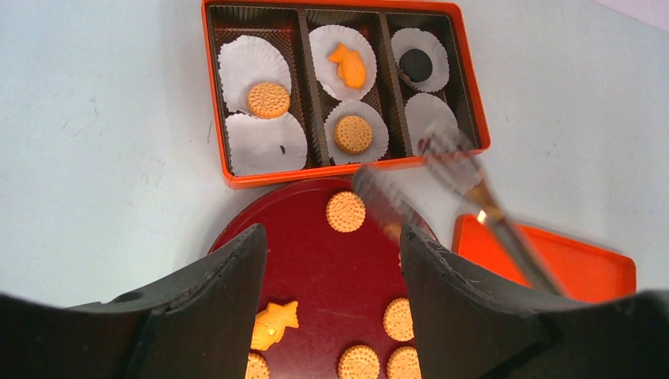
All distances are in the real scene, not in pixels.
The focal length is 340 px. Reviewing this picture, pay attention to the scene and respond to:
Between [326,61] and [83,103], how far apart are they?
27.2 cm

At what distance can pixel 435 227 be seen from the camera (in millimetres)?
445

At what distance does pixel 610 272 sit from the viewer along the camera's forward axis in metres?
0.524

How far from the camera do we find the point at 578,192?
0.529 m

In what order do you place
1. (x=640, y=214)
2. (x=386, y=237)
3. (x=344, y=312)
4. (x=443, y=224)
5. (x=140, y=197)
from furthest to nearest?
(x=640, y=214) > (x=443, y=224) > (x=386, y=237) > (x=344, y=312) > (x=140, y=197)

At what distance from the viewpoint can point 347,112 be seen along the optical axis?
0.419 m

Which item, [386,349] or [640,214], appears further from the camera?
[640,214]

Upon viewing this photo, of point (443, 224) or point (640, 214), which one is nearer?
point (443, 224)

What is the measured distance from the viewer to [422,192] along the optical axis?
0.448 metres

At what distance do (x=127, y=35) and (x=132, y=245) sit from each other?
228 millimetres

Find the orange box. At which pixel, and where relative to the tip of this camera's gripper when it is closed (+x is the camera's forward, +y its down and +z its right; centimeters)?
(339,167), offset (20.9, -4.2, 0.5)

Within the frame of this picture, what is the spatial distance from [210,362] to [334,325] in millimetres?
324

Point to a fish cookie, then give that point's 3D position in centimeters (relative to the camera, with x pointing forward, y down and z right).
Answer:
(348, 65), at (42.3, -15.7, 1.5)

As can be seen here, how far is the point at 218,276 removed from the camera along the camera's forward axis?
0.289 feet

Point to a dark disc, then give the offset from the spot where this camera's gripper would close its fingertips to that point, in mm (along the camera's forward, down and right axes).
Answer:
[416, 66], offset (307, -185, 109)

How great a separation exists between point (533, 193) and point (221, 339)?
1.726ft

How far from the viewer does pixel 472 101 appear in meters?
0.433

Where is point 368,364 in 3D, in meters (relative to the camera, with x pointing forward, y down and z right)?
(0.379, 0.195, 0.036)

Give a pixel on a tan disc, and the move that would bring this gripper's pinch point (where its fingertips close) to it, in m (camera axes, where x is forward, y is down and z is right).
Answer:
(268, 99), offset (0.234, -0.120, -0.075)

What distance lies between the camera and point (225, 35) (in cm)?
39.4

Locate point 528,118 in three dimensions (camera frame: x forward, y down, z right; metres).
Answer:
(0.520, -0.111, 0.298)
